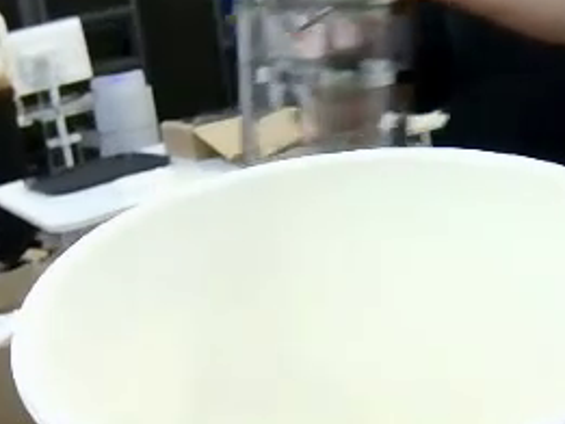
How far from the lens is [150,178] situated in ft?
5.992

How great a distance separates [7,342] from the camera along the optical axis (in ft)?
1.869

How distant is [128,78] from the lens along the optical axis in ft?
16.280

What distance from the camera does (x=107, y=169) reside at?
1980mm

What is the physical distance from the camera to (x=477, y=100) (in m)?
0.499

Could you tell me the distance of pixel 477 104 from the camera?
50.1 centimetres

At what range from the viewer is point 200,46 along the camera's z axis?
284.53 inches

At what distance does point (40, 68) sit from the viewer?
5.094 m
